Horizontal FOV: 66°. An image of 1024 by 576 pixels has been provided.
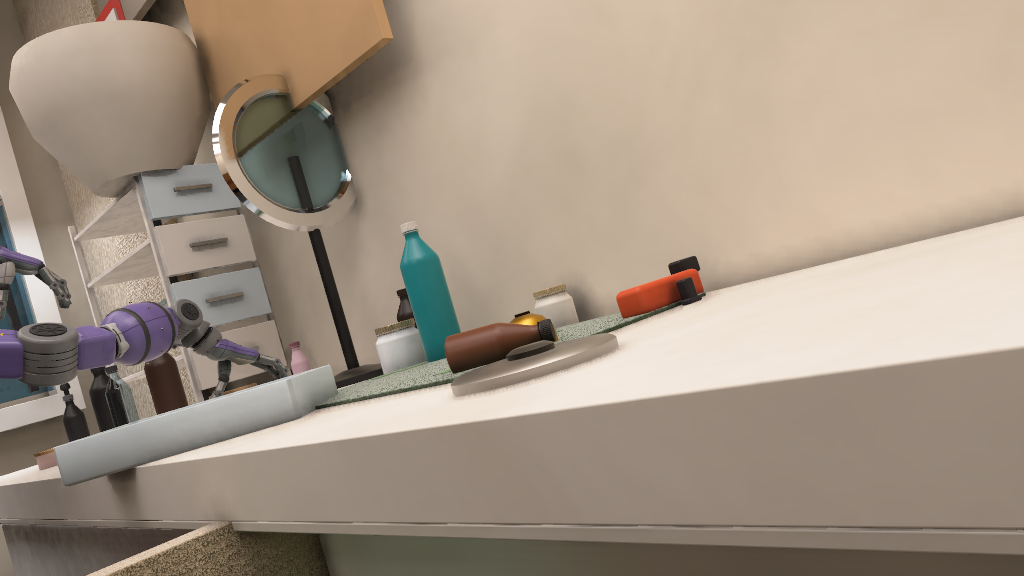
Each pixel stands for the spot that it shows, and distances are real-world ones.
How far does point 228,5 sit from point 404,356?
1034mm

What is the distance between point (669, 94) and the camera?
1267 millimetres

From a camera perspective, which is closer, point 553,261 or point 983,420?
point 983,420

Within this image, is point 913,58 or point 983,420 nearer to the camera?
point 983,420

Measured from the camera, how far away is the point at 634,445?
480 millimetres

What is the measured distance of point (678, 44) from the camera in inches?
48.77

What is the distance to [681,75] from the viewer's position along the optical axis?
1.25 meters

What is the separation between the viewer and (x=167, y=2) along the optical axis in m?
2.40

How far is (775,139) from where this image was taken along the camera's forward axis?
115.9 centimetres

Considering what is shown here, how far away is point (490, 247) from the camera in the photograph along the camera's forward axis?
5.325 feet

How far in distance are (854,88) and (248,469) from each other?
0.91m

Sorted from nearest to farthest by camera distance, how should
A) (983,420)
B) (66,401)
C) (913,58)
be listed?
(983,420) → (913,58) → (66,401)

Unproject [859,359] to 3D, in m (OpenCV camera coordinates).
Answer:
(0.173, 0.036, 0.393)

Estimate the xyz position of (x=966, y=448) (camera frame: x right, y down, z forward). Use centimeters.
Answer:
(20.1, 7.1, 34.8)

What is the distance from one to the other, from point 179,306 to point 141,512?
56.1 centimetres

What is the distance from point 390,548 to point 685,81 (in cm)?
82.2

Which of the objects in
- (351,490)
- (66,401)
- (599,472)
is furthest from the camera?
(66,401)

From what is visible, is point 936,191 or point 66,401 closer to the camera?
point 936,191

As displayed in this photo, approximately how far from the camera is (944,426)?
0.35 meters

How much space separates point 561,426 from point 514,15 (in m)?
1.11

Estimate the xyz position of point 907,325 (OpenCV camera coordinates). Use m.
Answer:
(0.224, 0.021, 0.448)

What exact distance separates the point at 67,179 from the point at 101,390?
4.874 feet

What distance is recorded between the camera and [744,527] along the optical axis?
1.436 feet
